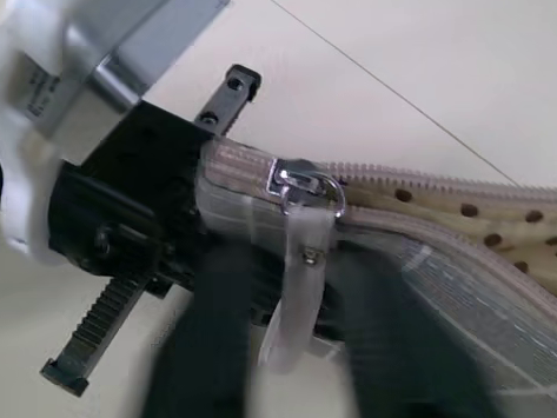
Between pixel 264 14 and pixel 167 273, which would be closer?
pixel 167 273

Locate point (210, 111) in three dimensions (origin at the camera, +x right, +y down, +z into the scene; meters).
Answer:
(-0.023, -0.033, 0.157)

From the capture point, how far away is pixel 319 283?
10.3 centimetres

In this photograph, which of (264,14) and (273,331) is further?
(264,14)

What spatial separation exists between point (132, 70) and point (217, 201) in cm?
3.8

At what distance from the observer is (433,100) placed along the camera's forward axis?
0.326m

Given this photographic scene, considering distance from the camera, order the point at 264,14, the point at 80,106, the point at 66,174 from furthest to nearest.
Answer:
the point at 264,14, the point at 66,174, the point at 80,106

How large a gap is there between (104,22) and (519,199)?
0.341 feet

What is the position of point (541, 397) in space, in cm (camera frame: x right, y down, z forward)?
(6.9, 5.0, 12.6)

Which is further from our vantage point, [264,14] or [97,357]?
[264,14]

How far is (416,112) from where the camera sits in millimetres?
317

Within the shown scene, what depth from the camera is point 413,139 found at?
301 millimetres

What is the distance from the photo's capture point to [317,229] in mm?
100

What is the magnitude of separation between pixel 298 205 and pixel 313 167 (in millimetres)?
12

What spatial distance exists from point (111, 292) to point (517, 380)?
0.367 feet

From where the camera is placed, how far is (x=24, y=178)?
115mm

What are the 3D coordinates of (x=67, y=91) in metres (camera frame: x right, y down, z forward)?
(-0.041, -0.023, 0.088)

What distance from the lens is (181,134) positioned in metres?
0.134

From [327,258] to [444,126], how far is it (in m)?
0.247

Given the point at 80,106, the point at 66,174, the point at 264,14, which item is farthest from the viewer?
the point at 264,14

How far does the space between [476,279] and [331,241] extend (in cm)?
3.5

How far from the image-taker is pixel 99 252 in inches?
5.17

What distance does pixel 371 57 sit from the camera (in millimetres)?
350
